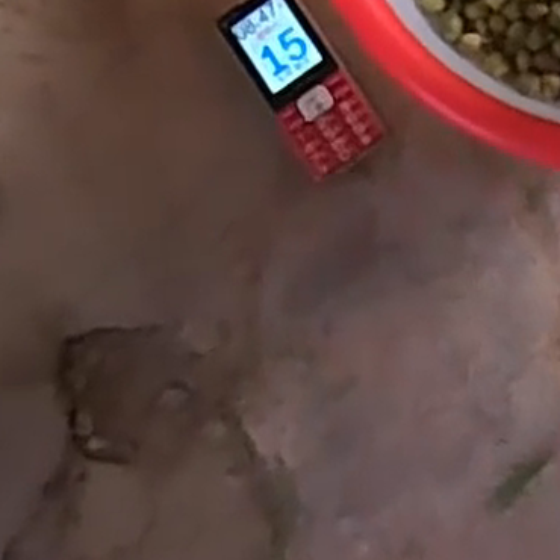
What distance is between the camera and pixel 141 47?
2.436 ft

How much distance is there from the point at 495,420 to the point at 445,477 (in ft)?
0.15

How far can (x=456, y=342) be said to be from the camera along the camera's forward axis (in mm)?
713

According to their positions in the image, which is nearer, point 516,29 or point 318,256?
point 516,29

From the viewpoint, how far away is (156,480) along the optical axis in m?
0.77

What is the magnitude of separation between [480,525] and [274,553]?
12.8 cm

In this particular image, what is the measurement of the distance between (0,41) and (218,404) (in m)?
0.27

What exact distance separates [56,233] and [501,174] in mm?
285

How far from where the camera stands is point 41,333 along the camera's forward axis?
29.88 inches

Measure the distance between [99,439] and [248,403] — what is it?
4.03 inches

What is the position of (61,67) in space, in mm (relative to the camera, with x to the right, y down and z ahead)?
(-141, -137, 754)

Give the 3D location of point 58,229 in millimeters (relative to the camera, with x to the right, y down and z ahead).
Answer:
(-142, -33, 762)

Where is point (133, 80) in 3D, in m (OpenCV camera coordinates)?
(-0.093, -0.127, 0.746)

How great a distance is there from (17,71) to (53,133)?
4.7 centimetres

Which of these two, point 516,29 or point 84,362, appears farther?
point 84,362

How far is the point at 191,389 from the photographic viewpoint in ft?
2.51

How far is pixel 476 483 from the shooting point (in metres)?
0.72

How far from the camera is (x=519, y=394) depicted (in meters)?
0.71

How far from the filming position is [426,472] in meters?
0.72

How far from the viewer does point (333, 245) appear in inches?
28.51
